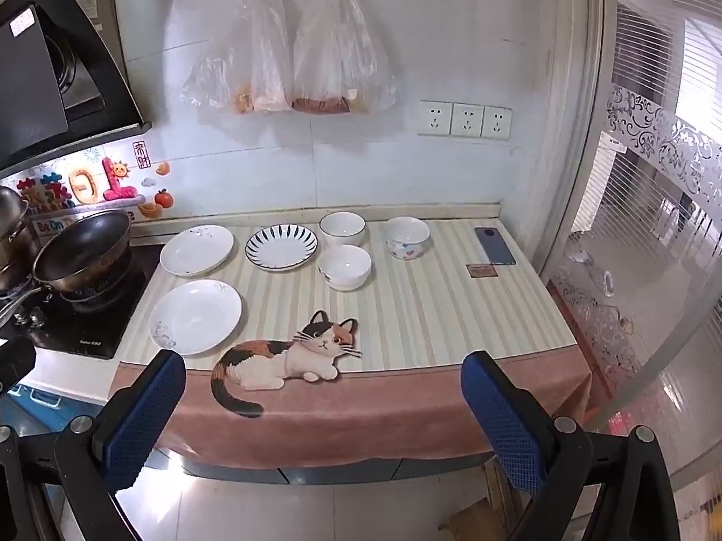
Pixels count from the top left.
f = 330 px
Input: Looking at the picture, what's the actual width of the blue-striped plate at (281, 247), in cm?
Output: ~17.8 cm
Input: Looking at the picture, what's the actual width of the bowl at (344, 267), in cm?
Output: ~11.7 cm
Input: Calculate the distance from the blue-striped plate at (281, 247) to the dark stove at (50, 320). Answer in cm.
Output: ~64.9 cm
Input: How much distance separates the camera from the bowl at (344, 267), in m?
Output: ~0.708 m
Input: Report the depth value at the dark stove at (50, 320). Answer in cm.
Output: ~62.7 cm
